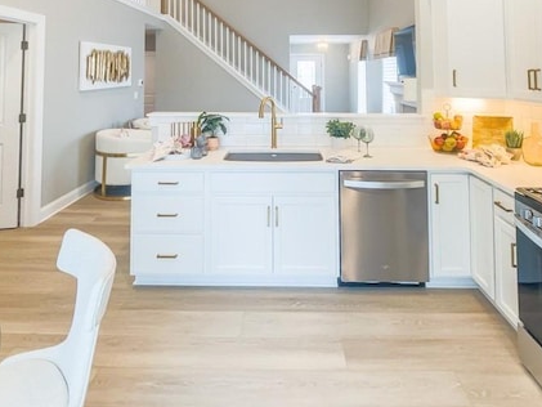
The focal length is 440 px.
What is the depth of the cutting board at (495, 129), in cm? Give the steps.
Edge pixels: (472, 128), (513, 128)
Physical span ≈ 32.2 cm
Span in pixels = 513 − 472 = 41 px
Depth = focal length × physical span / span in pixels = 440 × 32.2 / 41 = 345.6 cm
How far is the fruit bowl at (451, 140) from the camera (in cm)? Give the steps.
Edge pixels: (430, 144), (467, 140)
Physical span ≈ 30.4 cm
Span in pixels = √((467 − 430)² + (144 − 140)²) = 37 px
Depth = focal length × physical span / span in pixels = 440 × 30.4 / 37 = 361.5 cm
